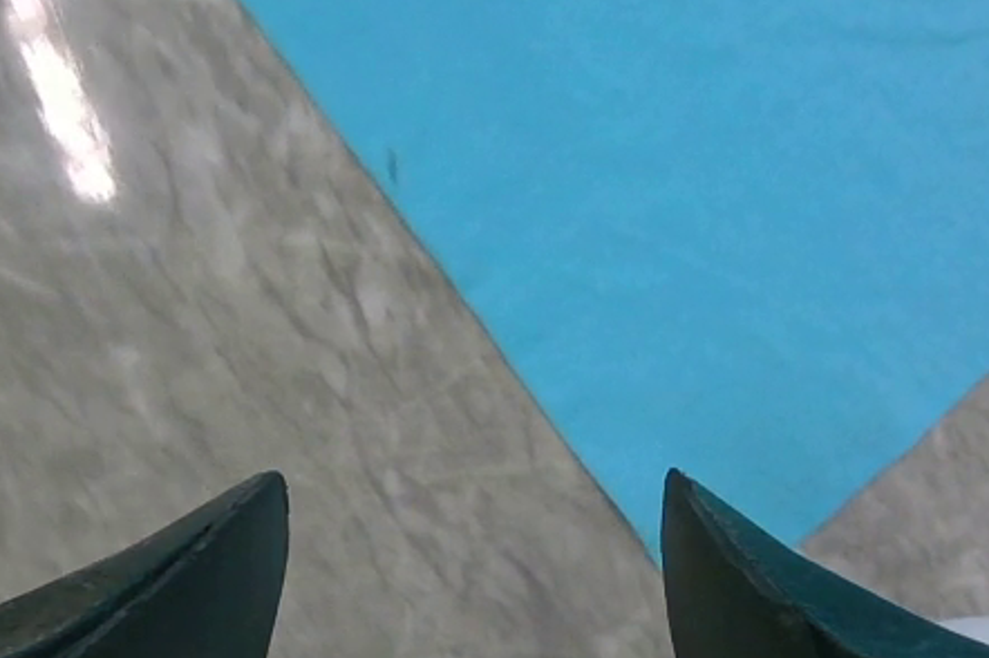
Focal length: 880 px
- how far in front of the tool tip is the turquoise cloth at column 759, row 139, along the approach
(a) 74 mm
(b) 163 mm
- (b)
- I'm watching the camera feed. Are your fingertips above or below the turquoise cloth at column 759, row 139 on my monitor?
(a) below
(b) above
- (a)
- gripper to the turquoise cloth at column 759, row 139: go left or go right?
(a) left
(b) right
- (b)
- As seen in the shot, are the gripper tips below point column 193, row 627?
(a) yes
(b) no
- (b)
